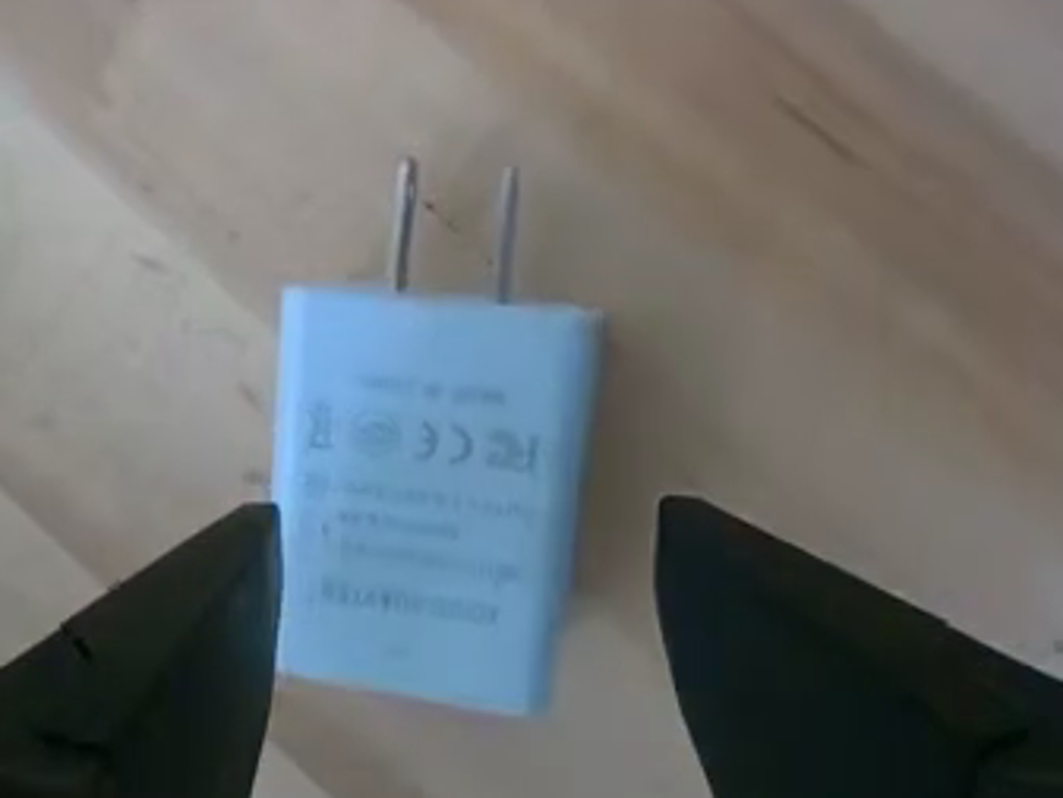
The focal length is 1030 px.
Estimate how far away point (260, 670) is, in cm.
9.3
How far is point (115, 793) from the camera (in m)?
0.060
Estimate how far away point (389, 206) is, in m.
0.136
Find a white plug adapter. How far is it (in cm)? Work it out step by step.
Location: (436, 493)
Endpoints: (276, 411), (586, 452)
Apparent span = √((586 − 276)² + (452 − 411)²) = 313 px
Actual span ≈ 3.5 cm
Depth = focal length × actual span / apparent span = 1030 × 3.5 / 313 = 11.5 cm
